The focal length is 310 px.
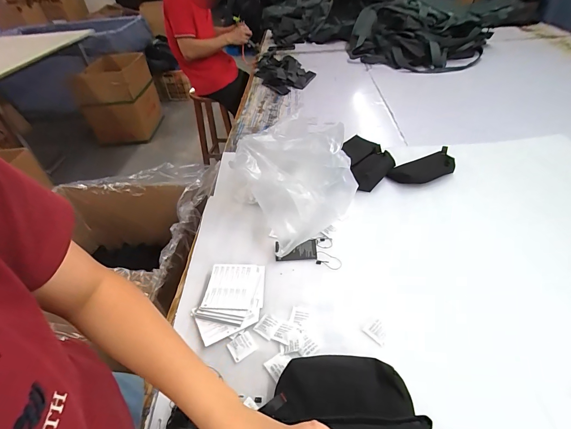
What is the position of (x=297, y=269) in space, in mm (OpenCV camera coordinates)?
(25, 116, 655)

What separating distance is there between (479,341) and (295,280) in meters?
0.432

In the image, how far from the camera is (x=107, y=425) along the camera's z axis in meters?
0.327

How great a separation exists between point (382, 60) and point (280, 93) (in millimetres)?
738

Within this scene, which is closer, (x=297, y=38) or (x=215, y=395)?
(x=215, y=395)

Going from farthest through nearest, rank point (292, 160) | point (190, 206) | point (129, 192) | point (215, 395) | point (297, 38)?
1. point (297, 38)
2. point (129, 192)
3. point (190, 206)
4. point (292, 160)
5. point (215, 395)

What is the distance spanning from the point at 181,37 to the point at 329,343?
5.707ft

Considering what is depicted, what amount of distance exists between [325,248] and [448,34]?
1.843 meters

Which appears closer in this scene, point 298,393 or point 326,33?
point 298,393

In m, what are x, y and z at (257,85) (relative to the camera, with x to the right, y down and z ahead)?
(-0.138, -0.626, 1.508)

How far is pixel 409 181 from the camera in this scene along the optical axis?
2.861 feet

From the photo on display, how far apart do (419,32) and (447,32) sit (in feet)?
0.809

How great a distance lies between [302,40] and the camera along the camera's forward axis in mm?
2325

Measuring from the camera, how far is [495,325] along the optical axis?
2.241 ft

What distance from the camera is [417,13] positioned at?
200.1 cm

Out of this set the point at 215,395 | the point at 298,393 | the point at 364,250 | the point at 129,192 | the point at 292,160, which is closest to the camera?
the point at 215,395

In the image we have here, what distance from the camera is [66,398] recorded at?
0.247 metres

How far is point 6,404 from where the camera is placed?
0.194 m

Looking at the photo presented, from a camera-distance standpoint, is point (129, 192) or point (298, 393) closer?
point (298, 393)

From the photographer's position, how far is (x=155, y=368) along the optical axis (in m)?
0.337

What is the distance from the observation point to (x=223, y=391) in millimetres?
340

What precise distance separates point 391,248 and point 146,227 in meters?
0.971

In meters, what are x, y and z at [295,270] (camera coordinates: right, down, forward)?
(0.020, 0.118, 0.653)
